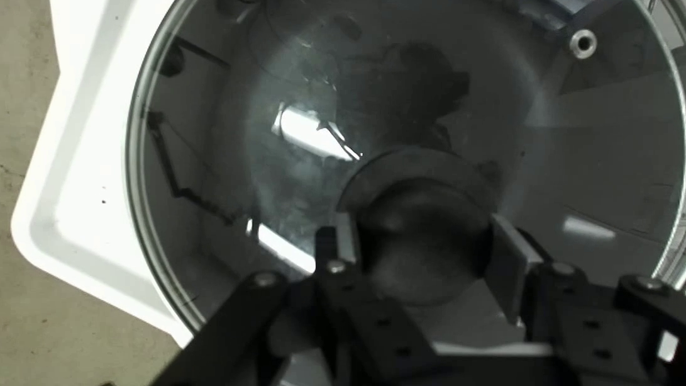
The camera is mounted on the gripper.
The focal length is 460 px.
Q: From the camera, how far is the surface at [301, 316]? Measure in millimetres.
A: 115 mm
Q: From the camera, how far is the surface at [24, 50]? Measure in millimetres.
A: 1180 mm
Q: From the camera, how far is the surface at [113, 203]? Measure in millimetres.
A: 345 mm
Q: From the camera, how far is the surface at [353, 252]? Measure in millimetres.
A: 135 mm
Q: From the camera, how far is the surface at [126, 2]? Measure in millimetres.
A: 293 mm
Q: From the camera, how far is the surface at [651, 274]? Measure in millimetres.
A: 195 mm
